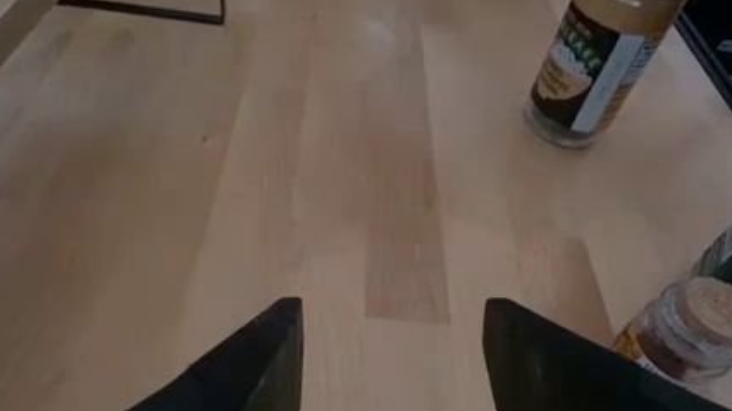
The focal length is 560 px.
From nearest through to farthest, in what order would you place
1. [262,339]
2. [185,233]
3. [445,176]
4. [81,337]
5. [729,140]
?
[262,339], [81,337], [185,233], [445,176], [729,140]

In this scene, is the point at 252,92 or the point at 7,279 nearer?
the point at 7,279

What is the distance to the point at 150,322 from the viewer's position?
0.26 m

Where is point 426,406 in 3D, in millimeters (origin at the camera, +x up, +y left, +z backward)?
(-91, -27, -250)

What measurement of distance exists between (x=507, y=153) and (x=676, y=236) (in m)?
0.12

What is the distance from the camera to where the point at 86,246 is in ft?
0.92

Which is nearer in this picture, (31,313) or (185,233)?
(31,313)

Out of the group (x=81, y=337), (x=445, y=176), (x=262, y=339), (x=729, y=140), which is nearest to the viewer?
(x=262, y=339)

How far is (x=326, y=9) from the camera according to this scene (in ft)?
1.55

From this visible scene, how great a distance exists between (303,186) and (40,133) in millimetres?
162

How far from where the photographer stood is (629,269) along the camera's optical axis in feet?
1.07

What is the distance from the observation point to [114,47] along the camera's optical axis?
0.40m

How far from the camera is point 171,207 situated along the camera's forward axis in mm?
306

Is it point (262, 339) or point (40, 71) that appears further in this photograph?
point (40, 71)

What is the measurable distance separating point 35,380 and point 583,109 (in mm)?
342

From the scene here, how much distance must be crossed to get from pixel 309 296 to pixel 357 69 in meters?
0.20

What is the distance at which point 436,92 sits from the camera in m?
0.41

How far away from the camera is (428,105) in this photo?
0.40 m

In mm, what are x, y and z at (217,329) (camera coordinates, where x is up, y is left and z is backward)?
(-59, 71, -261)

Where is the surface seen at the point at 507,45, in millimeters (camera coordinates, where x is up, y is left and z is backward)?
(133, -117, -474)

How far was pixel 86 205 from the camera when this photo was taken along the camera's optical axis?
0.30 meters

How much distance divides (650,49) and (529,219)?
12.1 centimetres

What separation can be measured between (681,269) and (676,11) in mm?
147
